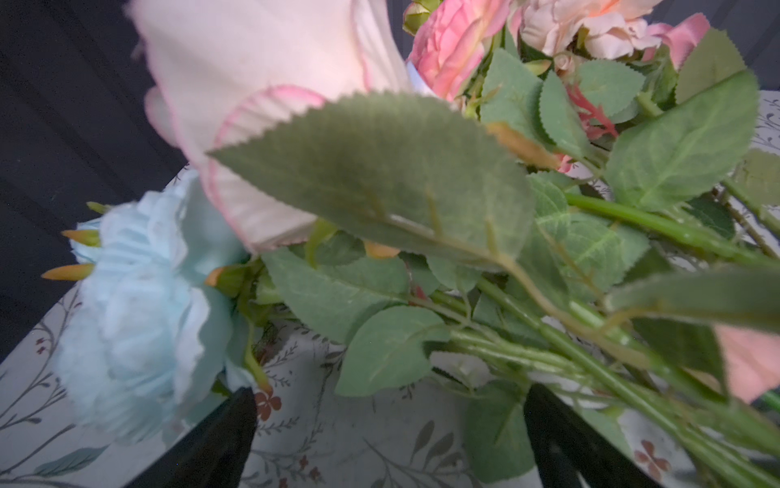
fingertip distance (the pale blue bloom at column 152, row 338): 3 inches
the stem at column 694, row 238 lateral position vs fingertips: Right by 4 inches
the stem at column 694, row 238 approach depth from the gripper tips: 1 inch
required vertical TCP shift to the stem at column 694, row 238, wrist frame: Up by 2 inches
